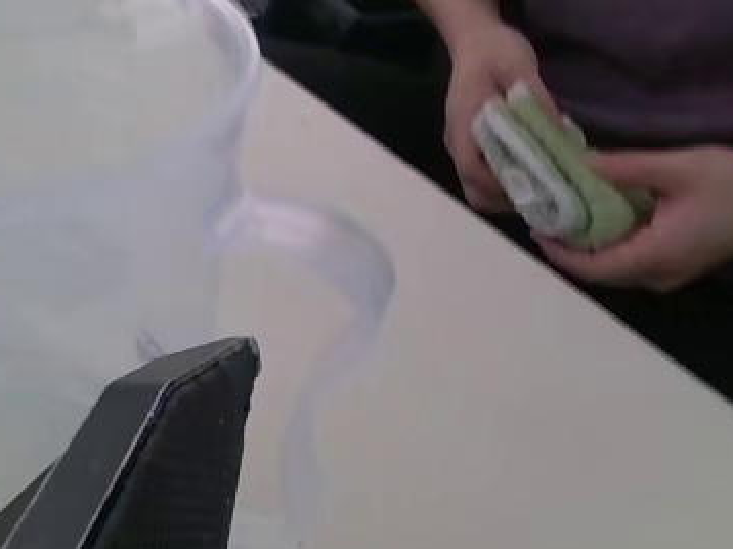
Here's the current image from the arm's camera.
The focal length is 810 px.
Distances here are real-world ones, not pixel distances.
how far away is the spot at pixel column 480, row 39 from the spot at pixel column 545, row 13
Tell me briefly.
Roughly 4.9 cm in a straight line.
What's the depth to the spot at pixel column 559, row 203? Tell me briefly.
48.1 cm.
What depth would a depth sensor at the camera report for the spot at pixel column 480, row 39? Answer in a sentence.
The spot at pixel column 480, row 39 sits about 57.7 cm away.
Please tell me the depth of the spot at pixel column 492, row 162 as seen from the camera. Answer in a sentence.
It's roughly 50.8 cm from the lens.
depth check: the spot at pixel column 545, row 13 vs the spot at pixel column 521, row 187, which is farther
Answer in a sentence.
The spot at pixel column 545, row 13 is further away.
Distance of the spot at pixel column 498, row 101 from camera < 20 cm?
no
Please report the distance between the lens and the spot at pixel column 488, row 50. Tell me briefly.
About 56.6 cm from the camera.
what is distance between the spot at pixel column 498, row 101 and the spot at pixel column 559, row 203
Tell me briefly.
About 8.1 cm apart.
